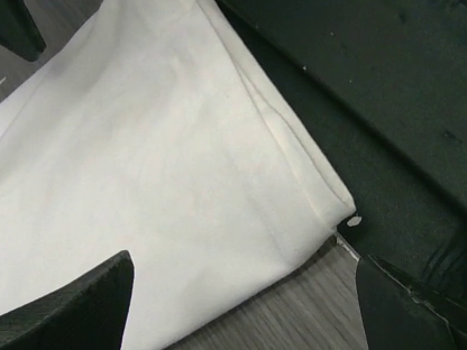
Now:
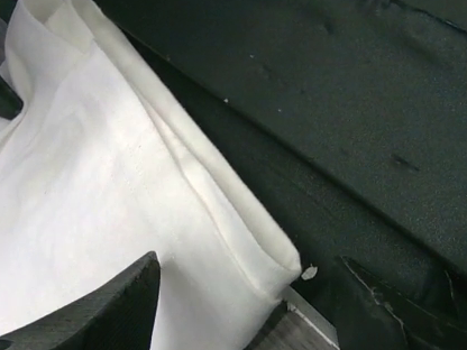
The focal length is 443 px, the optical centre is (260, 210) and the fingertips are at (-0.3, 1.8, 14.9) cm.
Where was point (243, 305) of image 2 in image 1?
[304, 230]
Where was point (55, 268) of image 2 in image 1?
[140, 189]
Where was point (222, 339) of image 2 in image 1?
[282, 257]
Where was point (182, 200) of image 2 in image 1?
[262, 142]
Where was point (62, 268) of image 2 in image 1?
[146, 190]
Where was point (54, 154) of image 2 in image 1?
[148, 93]
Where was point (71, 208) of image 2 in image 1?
[160, 139]
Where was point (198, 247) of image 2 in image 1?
[271, 180]
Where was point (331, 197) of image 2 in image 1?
[382, 160]
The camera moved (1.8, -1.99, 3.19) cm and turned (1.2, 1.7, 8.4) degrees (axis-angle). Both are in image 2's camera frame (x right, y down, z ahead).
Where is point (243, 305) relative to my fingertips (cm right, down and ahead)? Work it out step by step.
Same point in image 1: (304, 230)
Lens distortion: small
Corrected for the turn = (304, 230) rotated by (-1.2, -1.7, -8.4) degrees = (294, 234)
Shift in y = 234 - 305 = -71 px
Pixels from centre = 234 - 210 = 24 px
Depth = (focal length * move down - pixels from centre * move ahead) / shift = (443 * (-1.99) - 24 * 3.19) / (-71) = (-881.57 - 76.56) / (-71) = -958.13 / (-71) = 13.5 cm
Right of the camera = (x - centre x) * depth / focal length = (243 - 260) * 13.5 / 443 = -0.5 cm
Down from the camera = (y - centre y) * depth / focal length = (305 - 210) * 13.5 / 443 = 2.9 cm
Offset = (right, down, depth) - fingertips = (-0.5, 2.9, 13.5) - (-0.3, 1.8, 14.9) = (-0.2, 1.1, -1.4) cm
Between the fingers? yes
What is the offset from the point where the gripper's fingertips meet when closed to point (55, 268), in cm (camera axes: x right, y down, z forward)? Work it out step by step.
Same point in image 1: (140, 189)
Lens distortion: small
Corrected for the turn = (140, 189) rotated by (-1.2, -1.7, -8.4) degrees = (125, 217)
Shift in x = 125 - 55 = 70 px
Pixels from centre = 125 - 260 = -135 px
Depth = (focal length * move right - pixels from centre * move ahead) / shift = (443 * 1.8 - (-135) * 3.19) / 70 = (797.4 - (-430.65)) / 70 = 1228.05 / 70 = 17.5 cm
Right of the camera = (x - centre x) * depth / focal length = (55 - 260) * 17.5 / 443 = -8.1 cm
Down from the camera = (y - centre y) * depth / focal length = (268 - 210) * 17.5 / 443 = 2.3 cm
Offset = (right, down, depth) - fingertips = (-8.1, 2.3, 17.5) - (-0.3, 1.8, 14.9) = (-7.8, 0.5, 2.6) cm
Between the fingers? no
